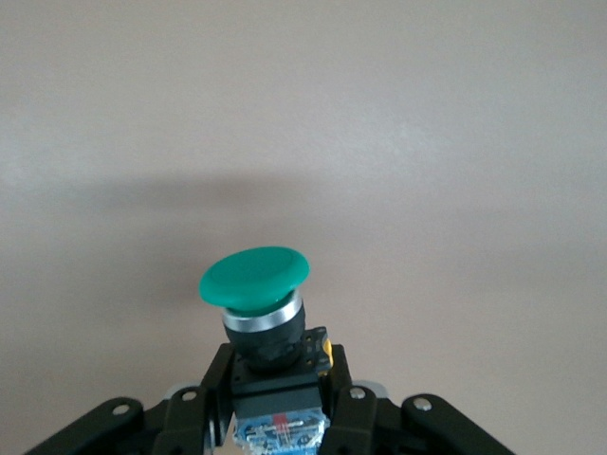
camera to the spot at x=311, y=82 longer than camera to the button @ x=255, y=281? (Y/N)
Y
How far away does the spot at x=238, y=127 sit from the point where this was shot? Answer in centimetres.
34.5 cm
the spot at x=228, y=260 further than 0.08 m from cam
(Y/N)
Y
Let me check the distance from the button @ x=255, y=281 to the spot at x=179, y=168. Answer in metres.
0.263 m
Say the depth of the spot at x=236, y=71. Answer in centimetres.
33.6 cm
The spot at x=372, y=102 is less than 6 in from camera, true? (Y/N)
N
